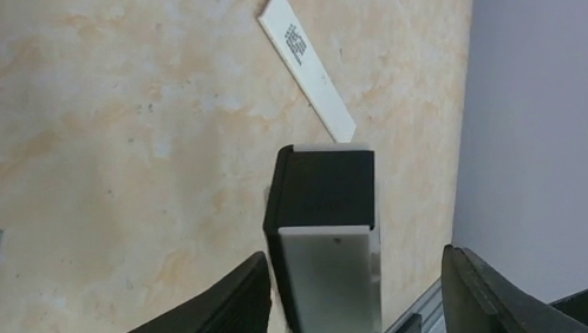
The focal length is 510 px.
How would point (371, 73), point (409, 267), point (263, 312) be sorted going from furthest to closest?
point (409, 267)
point (371, 73)
point (263, 312)

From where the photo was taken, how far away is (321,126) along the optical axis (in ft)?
1.314

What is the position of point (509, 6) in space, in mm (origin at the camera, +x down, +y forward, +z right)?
(-238, 732, 320)

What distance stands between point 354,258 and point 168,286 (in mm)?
201

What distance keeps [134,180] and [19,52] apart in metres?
0.075

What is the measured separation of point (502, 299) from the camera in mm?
94

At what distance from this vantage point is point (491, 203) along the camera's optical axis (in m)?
0.783

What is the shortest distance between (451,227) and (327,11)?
47.6 cm

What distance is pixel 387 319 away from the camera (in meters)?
0.575

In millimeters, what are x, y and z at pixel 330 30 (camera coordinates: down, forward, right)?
(-103, 394, 29)

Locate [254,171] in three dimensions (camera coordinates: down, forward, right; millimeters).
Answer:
(4, 338, -24)

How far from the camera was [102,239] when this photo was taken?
9.77 inches

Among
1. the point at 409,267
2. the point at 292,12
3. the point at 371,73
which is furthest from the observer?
the point at 409,267

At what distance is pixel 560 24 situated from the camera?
0.696 meters

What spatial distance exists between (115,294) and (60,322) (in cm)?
2.8

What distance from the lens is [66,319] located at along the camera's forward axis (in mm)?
237

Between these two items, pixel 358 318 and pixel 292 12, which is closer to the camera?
pixel 358 318

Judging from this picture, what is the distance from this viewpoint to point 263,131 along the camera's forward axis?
341mm

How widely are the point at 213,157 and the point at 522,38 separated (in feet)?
1.974

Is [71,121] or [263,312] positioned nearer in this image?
[263,312]

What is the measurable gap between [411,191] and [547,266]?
0.327 m

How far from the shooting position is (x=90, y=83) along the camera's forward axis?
0.235m

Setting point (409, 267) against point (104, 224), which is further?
point (409, 267)
